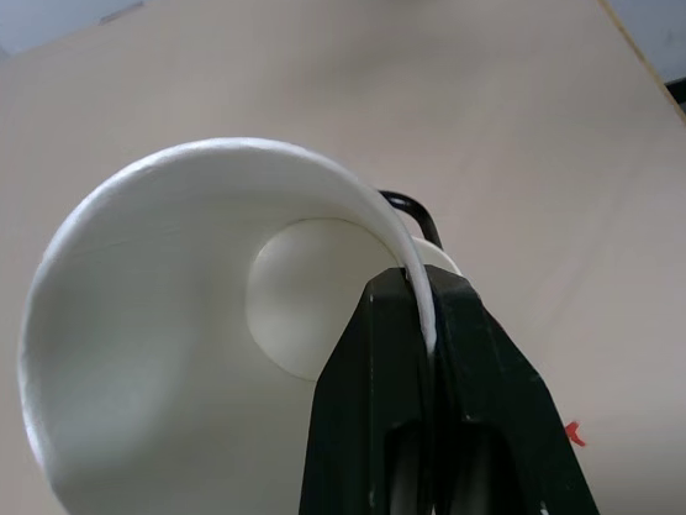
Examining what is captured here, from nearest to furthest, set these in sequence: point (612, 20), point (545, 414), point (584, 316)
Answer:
1. point (545, 414)
2. point (584, 316)
3. point (612, 20)

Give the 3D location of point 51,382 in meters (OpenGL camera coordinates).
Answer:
(-0.049, -0.021, -0.082)

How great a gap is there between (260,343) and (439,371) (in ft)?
0.324

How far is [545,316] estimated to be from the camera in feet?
0.875

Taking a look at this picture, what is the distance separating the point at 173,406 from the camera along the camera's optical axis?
4.33 inches

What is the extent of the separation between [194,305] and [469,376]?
0.090m

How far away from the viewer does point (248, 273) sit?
151mm

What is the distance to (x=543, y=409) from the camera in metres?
0.060

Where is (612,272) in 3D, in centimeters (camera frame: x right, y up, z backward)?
(15.0, -0.8, -26.5)

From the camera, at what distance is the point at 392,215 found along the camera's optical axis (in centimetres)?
7.8

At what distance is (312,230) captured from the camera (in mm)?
146

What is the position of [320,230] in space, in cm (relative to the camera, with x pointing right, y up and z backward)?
(-0.7, 0.8, -14.5)

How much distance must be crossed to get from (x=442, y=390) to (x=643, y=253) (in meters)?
0.253

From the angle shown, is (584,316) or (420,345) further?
(584,316)

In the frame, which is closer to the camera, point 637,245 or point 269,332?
point 269,332

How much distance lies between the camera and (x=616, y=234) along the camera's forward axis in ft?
0.897

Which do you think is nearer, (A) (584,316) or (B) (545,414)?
(B) (545,414)

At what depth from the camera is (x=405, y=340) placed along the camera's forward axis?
0.067 metres

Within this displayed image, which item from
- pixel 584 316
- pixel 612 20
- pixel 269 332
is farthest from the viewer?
pixel 612 20

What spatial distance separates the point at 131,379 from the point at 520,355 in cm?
7.6

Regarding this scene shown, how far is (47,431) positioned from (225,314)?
0.069 meters

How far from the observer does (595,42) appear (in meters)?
0.334

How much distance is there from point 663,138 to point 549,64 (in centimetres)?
9.5
